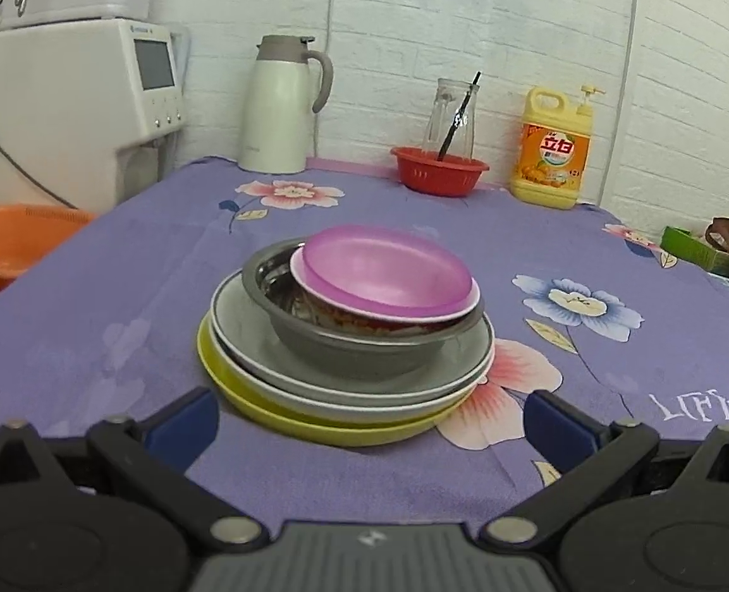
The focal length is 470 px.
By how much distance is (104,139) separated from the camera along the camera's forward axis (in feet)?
2.25

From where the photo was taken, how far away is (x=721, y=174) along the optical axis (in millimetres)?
971

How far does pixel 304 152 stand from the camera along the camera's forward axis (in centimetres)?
85.3

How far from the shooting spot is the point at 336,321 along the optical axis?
247 mm

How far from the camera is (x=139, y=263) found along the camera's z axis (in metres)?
0.40

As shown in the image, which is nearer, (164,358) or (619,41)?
(164,358)

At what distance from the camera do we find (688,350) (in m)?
0.38

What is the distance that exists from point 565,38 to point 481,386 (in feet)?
2.95

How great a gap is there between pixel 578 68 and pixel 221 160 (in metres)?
0.79

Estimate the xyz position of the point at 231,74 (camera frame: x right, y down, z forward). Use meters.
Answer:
(-0.279, -0.453, 0.871)

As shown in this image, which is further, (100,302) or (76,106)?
(76,106)

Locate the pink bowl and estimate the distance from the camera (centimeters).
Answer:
(387, 276), 31.1 centimeters

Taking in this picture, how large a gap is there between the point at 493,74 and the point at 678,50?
19.91 inches

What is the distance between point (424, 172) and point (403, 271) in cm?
53.0

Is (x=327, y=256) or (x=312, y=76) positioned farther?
(x=312, y=76)

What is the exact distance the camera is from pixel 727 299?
1.720 feet

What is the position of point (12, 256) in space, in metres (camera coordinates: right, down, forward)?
(-0.674, -0.068, 0.717)

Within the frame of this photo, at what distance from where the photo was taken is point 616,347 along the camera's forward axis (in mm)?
370
